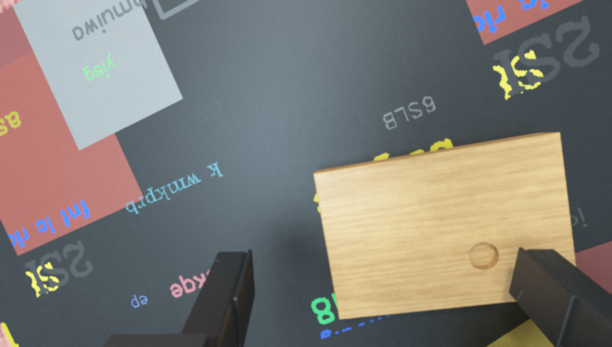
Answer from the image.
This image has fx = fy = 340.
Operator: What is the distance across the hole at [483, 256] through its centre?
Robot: Approximately 1.1 centimetres
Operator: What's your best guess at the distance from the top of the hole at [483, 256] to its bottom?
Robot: Approximately 0.4 centimetres
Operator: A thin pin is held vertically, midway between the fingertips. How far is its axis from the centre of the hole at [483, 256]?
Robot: Approximately 4.1 centimetres
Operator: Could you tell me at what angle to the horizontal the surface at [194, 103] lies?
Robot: Approximately 0°
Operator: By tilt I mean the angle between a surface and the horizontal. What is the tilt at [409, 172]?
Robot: Approximately 0°
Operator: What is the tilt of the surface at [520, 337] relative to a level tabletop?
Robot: Approximately 90°
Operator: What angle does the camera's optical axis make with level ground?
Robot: Approximately 80°
